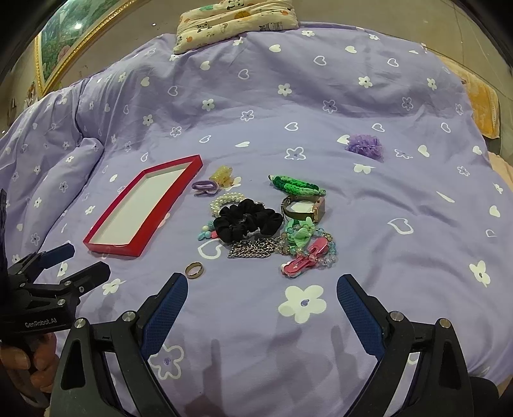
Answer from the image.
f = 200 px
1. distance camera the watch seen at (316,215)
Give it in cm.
24.2 cm.
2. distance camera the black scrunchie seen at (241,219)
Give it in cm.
26.1 cm.
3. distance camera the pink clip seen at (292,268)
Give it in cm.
19.3 cm.
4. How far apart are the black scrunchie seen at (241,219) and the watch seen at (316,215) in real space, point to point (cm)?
I get 9.7 cm.
